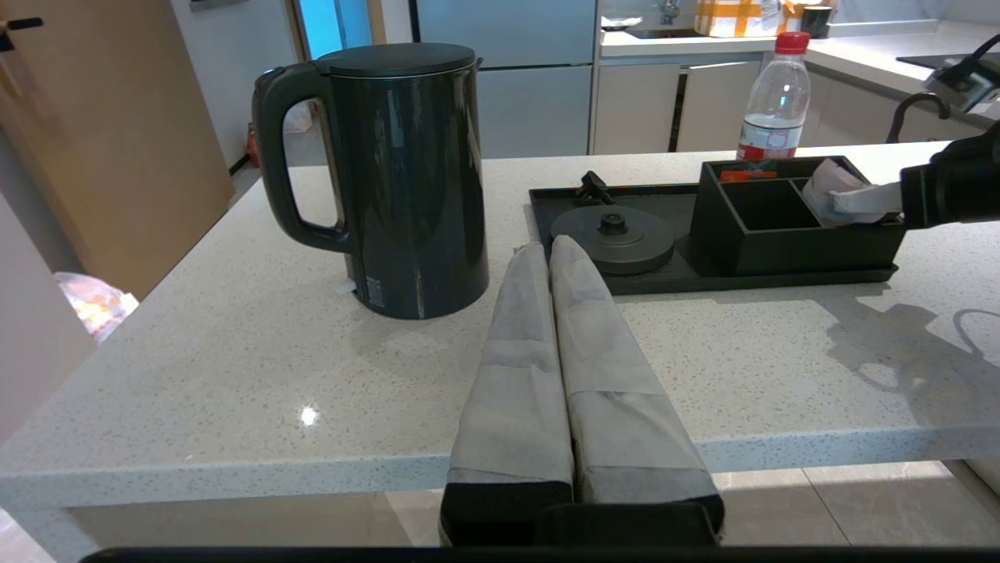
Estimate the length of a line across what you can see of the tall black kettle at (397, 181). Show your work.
Physical size ≈ 17.9 cm
Endpoints: (264, 187), (481, 178)
Apparent size = sqrt((481 - 264)^2 + (187 - 178)^2) = 217 px
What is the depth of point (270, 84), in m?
0.369
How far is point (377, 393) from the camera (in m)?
0.406
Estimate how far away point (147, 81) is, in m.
2.100
